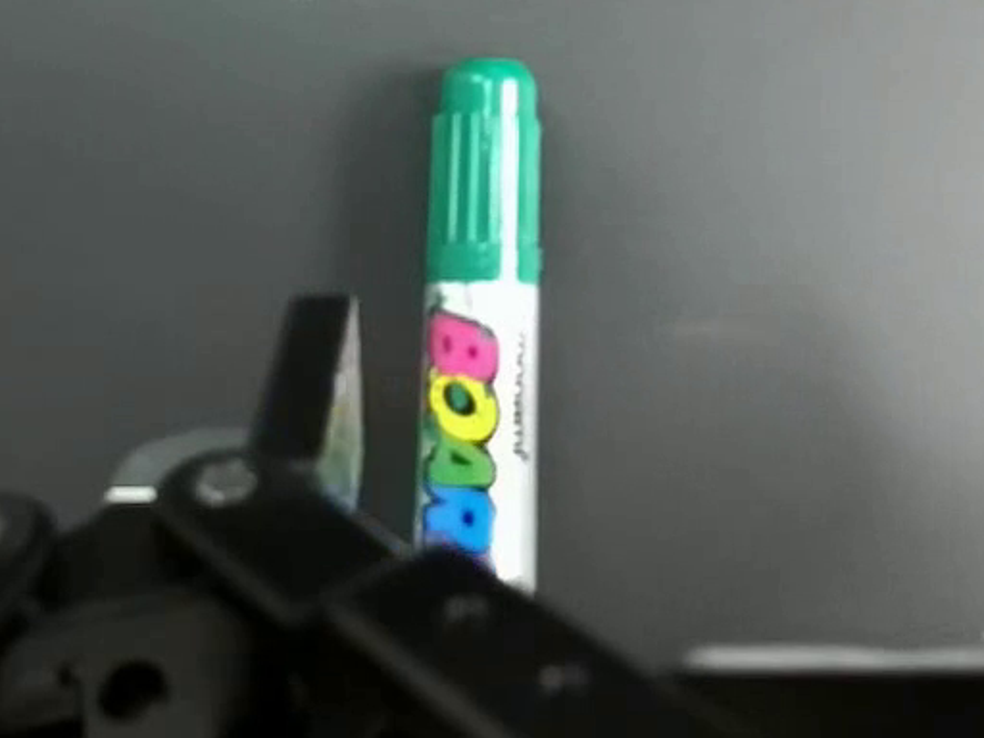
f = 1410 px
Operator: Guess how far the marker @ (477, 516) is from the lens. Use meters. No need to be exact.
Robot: Along the camera's viewing axis, the marker @ (477, 516) is 0.20 meters out.
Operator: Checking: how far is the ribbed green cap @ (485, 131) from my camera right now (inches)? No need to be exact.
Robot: From the lens, the ribbed green cap @ (485, 131) is about 8 inches away.
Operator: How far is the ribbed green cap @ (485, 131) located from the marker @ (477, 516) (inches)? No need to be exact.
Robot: The distance from the ribbed green cap @ (485, 131) to the marker @ (477, 516) is 2 inches.
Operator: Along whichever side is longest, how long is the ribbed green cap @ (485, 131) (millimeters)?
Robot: The estimated length of the ribbed green cap @ (485, 131) is 33 millimeters.
